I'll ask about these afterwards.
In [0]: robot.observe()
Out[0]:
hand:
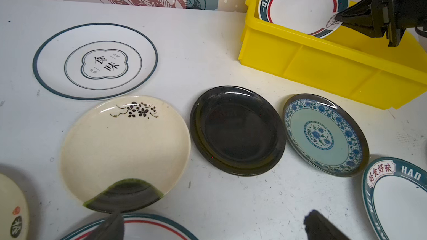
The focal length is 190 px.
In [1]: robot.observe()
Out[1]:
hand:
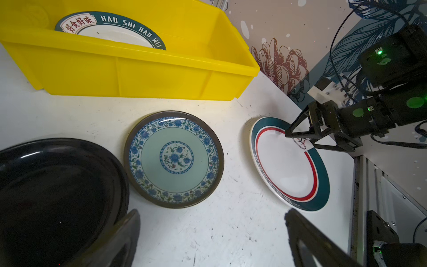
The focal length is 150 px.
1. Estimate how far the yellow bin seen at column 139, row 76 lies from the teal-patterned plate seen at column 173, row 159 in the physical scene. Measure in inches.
About 5.3 inches
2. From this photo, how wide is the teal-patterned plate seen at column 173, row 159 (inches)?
About 5.9 inches
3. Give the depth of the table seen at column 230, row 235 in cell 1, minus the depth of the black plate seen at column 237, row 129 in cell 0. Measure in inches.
-3.4 inches
